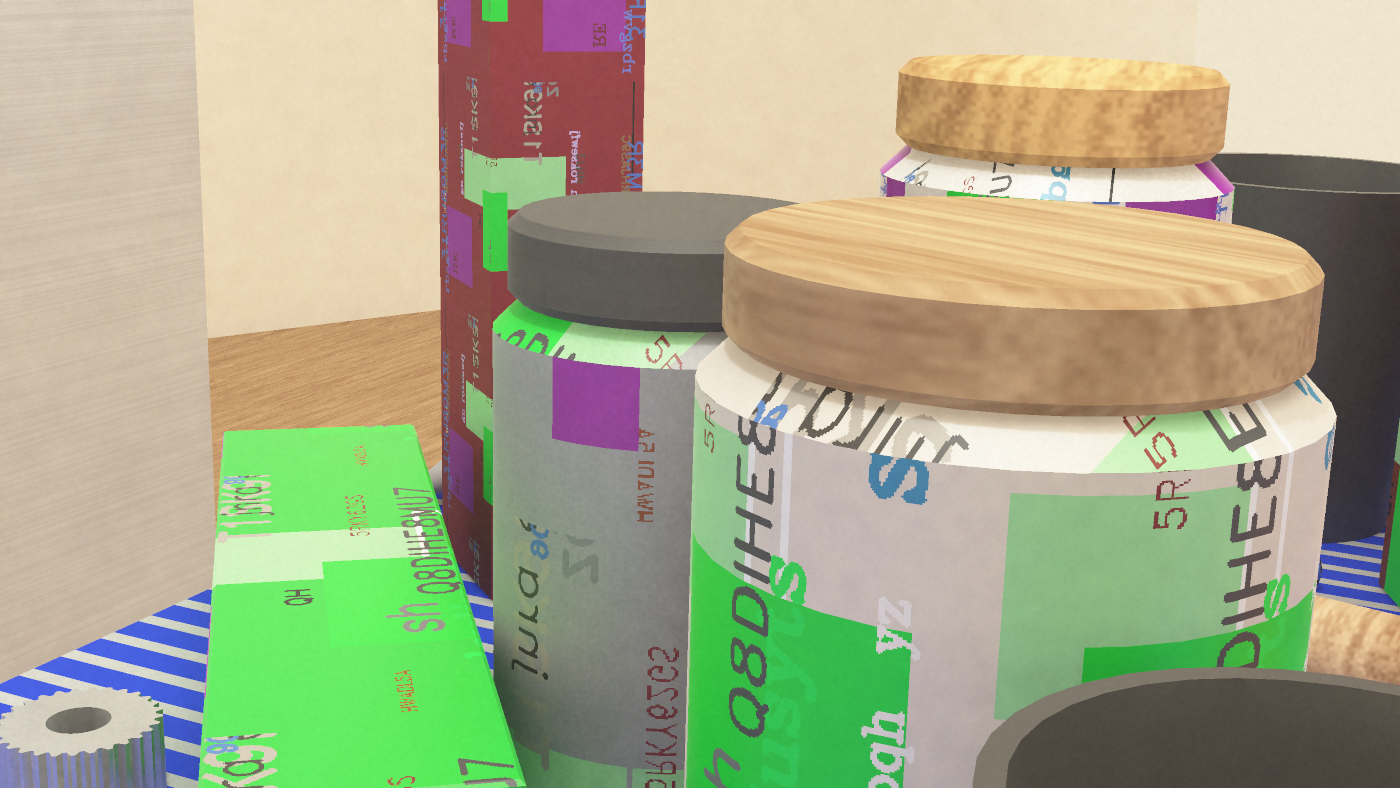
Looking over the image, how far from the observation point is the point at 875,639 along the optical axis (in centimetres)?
21.0

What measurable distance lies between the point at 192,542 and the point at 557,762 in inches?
25.73

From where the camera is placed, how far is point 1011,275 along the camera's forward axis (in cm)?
20.7

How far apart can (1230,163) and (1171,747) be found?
385 mm

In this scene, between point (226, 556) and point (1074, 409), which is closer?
point (1074, 409)

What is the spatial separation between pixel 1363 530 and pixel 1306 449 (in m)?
0.309

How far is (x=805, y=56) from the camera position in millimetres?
4557

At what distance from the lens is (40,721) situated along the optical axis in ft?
1.080

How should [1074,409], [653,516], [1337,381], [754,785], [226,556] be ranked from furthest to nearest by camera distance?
[1337,381]
[226,556]
[653,516]
[754,785]
[1074,409]

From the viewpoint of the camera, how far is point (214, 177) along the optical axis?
3617 mm

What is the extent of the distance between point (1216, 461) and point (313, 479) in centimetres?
24.1

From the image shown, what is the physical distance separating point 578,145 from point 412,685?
0.166 meters

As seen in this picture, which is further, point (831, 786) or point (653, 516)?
point (653, 516)

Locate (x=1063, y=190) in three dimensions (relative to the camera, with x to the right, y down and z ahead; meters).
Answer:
(0.060, -0.034, 0.294)

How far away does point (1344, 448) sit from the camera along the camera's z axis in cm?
48.5

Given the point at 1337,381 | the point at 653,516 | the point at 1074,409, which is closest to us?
the point at 1074,409

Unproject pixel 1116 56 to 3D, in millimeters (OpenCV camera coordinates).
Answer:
(1250, -1013, 5340)

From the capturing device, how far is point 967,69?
0.983 ft

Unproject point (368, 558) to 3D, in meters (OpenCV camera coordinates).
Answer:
(-0.065, 0.032, 0.347)

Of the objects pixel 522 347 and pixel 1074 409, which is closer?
pixel 1074 409

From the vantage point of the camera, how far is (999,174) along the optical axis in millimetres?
298

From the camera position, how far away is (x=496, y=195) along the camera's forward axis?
16.17 inches

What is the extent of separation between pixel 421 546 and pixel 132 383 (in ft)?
1.806
